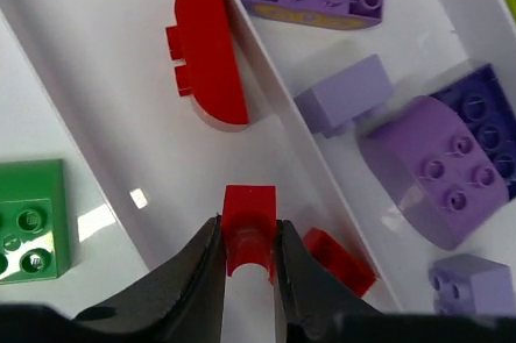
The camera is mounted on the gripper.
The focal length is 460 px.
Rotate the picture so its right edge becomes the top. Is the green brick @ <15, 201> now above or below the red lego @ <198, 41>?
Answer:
Below.
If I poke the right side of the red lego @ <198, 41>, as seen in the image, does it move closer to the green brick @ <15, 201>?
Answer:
Yes.
